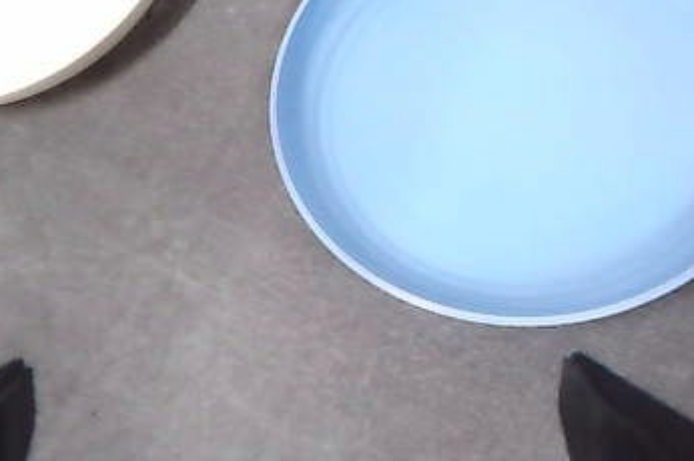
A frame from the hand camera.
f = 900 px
Which way — left or right — should the gripper slide to line up with the blue plate near 536,83?
Right.
Does pushing the gripper 20 inches ahead make its fingertips undershoot the blue plate near 536,83?
No.
